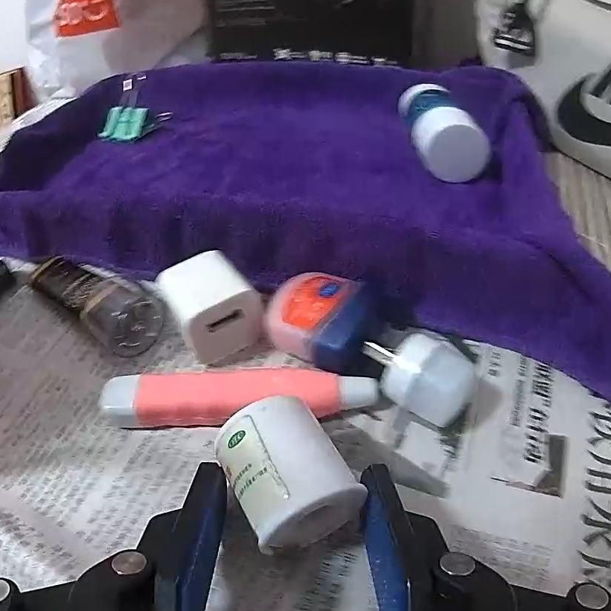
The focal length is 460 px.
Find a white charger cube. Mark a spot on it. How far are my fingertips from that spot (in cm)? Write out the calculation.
Where the fingertips would meet: at (297, 486), depth ≈ 12.9 cm
White charger cube: at (216, 308), depth ≈ 14.6 cm
Forward = object depth − fingertip depth = 14.6 − 12.9 = 1.7 cm
Right of the fingertips ≈ -2.6 cm
Down from the fingertips ≈ -5.3 cm
Distance = √(forward² + right² + down²) = √(1.7² + (-2.6)² + (-5.3)²) = 6.1 cm
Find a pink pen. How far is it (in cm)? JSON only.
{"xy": [187, 399], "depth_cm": 13.9}
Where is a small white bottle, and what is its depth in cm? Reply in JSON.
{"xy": [452, 144], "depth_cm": 20.5}
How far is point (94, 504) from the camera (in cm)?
12.6
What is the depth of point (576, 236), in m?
0.13
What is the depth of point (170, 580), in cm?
7.1
